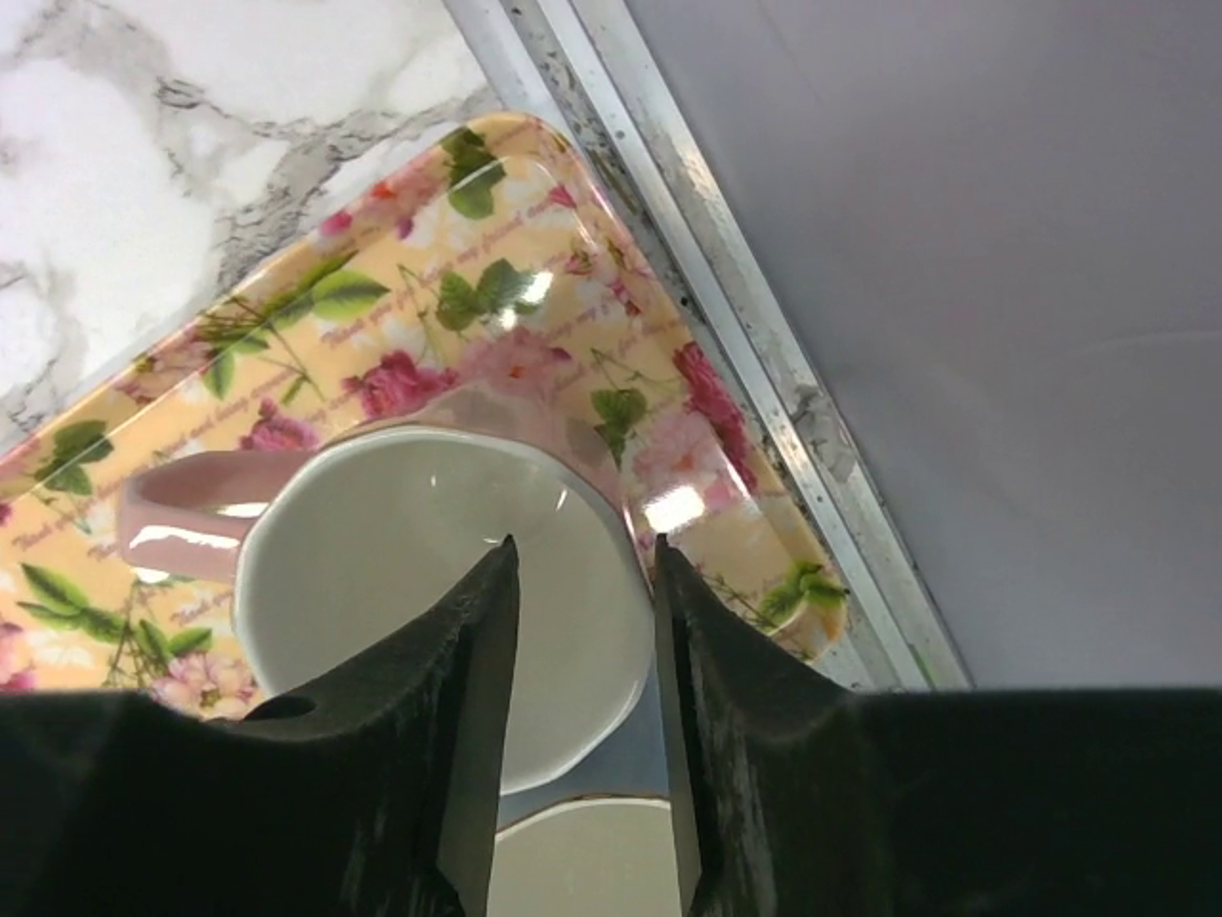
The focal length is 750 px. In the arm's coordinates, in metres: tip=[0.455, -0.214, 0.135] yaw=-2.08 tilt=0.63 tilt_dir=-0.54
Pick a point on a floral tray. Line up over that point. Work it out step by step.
Floral tray: pixel (485, 262)
Spot straight below the gripper: (591, 441)
Gap right in the image ≈ -0.032 m
Gap up in the image ≈ 0.060 m
Image right, in the arm's axes = (cos(yaw), sin(yaw)) = (cos(-2.08), sin(-2.08)) = (-0.487, -0.873)
Image up, in the arm's axes = (-sin(yaw), cos(yaw)) = (0.873, -0.487)
Move = gap right * image right + gap up * image up = -0.032 * (-0.487, -0.873) + 0.060 * (0.873, -0.487) = (0.068, -0.001) m
Target = tip + move = (0.455, -0.214) + (0.068, -0.001) = (0.523, -0.215) m
Length of the move = sqrt(0.068^2 + (-0.001)^2) = 0.068 m
Already lined up (within 0.02 m)? 0.068 >= 0.02, so no
